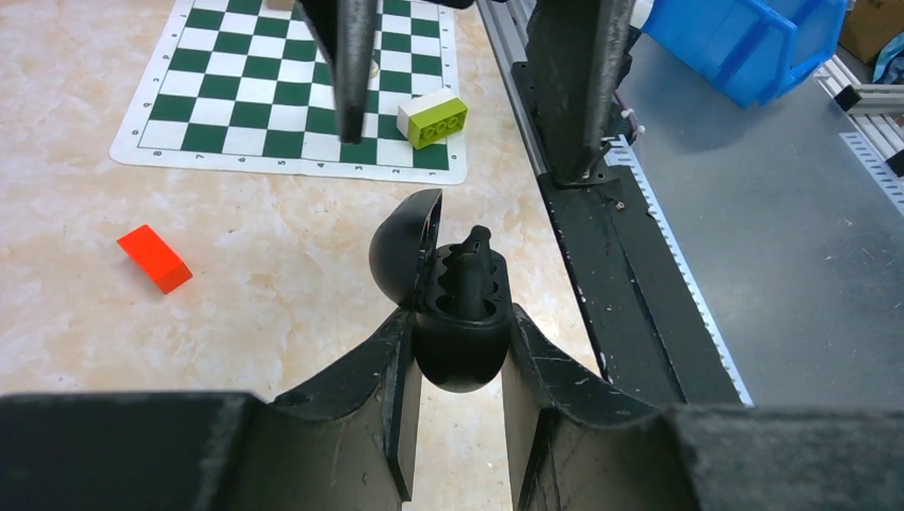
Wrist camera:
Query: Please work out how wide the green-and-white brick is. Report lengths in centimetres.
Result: 5
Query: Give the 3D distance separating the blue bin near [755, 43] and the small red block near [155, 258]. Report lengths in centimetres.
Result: 69
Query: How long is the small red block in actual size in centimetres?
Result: 5
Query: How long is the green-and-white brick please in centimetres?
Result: 7
